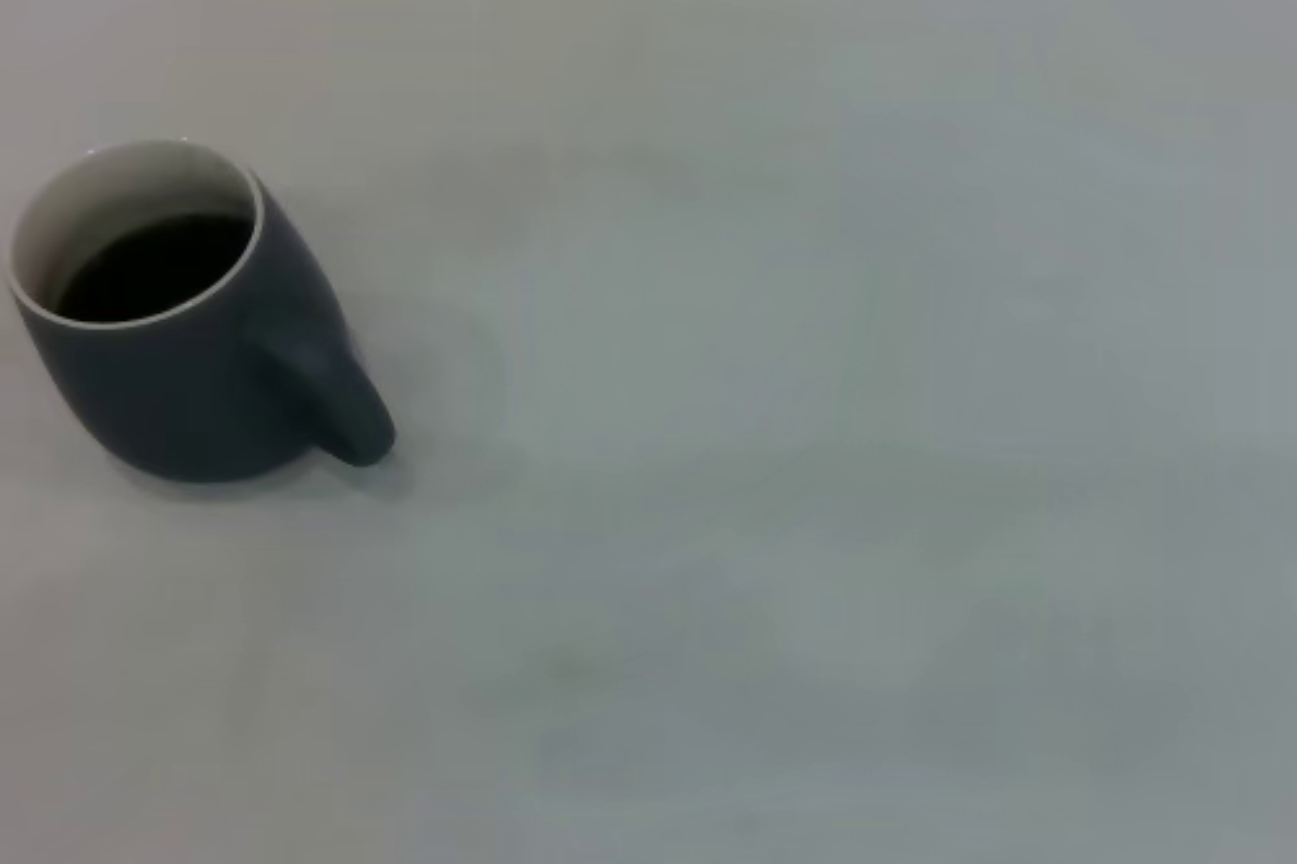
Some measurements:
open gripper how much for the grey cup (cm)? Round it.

9 centimeters

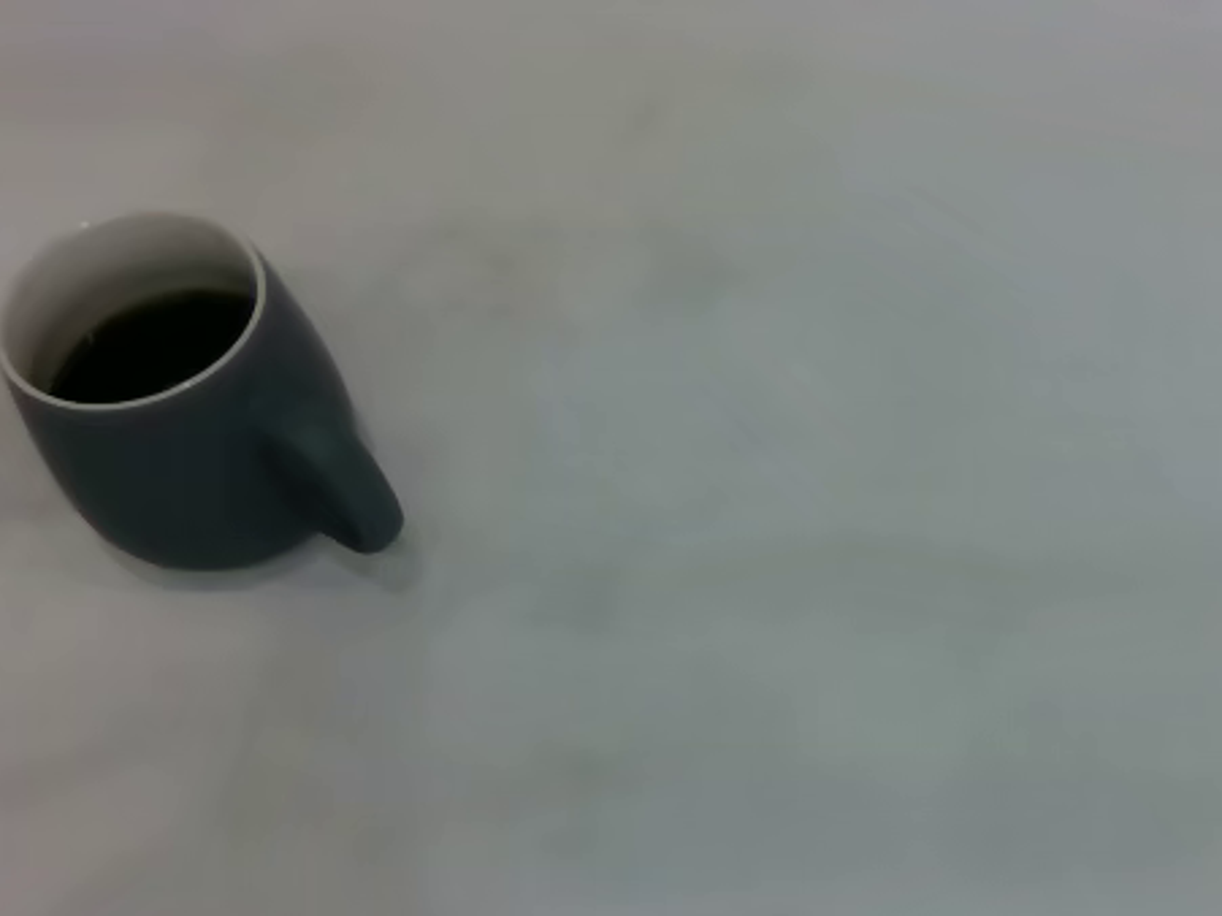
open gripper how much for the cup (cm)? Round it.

9 centimeters

